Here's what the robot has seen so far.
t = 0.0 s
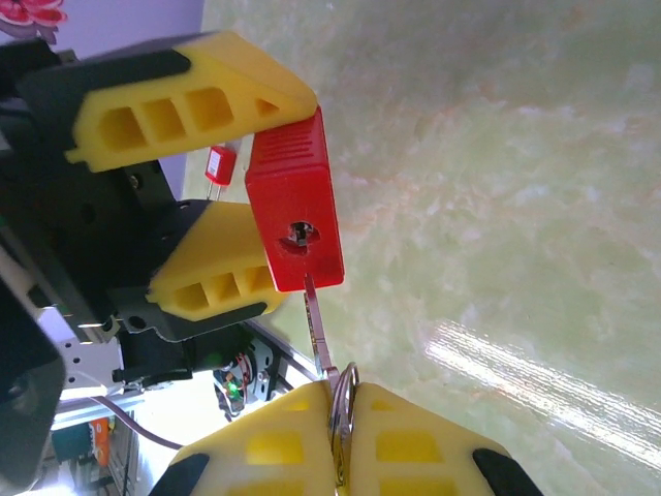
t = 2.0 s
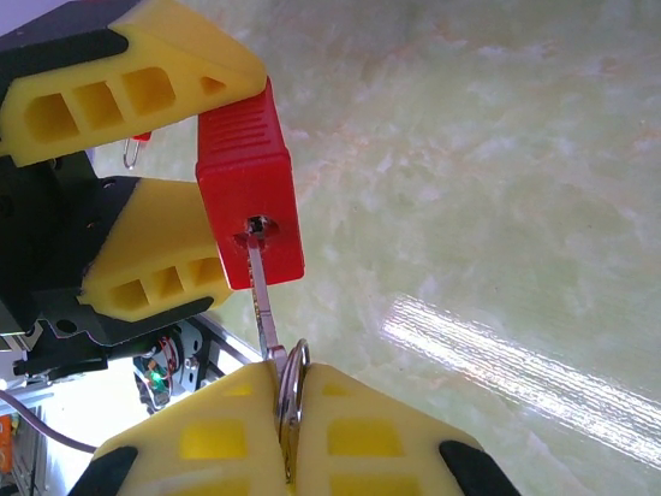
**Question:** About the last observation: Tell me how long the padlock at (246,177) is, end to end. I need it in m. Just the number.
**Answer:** 0.046

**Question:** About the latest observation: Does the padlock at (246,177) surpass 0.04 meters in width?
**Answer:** no

